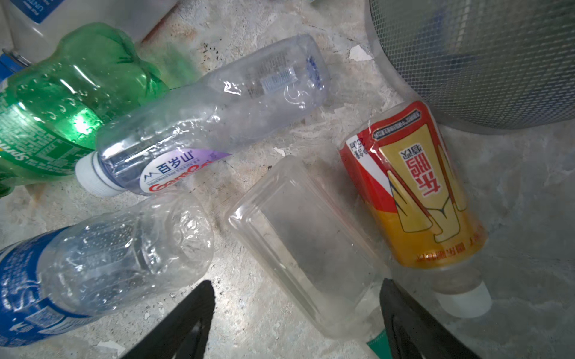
Q1. how far in front of the tool tip is the green bottle, along the approach
(Unit: cm)
A1. 7.6 centimeters

Q2. Is the green bottle leftward or rightward of the gripper?
A2. Left

